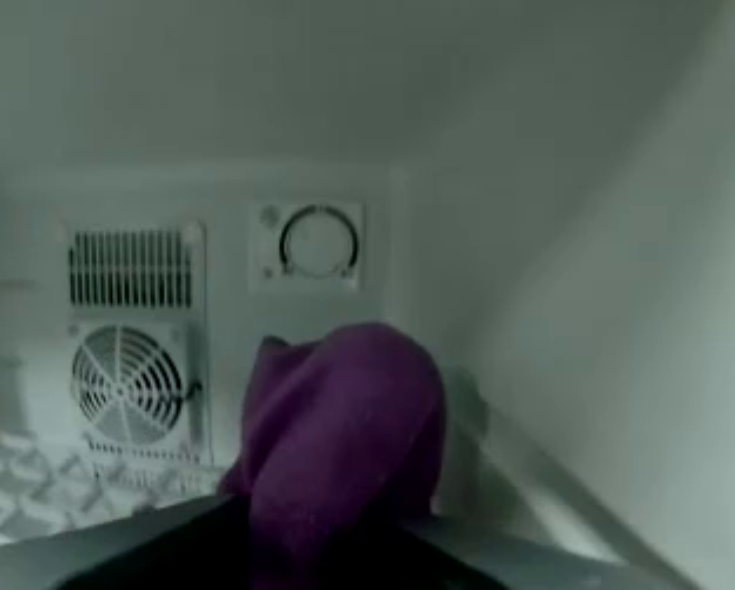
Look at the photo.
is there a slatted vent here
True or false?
True
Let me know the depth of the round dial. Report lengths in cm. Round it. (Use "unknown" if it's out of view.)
Approximately 18 centimetres
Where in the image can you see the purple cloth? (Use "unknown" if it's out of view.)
(346, 419)
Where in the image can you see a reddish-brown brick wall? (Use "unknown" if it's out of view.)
unknown
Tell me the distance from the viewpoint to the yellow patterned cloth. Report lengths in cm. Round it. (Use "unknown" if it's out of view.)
unknown
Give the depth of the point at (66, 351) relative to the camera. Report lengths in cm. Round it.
Approximately 17 centimetres
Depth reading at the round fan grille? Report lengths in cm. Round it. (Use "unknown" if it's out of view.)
Approximately 18 centimetres
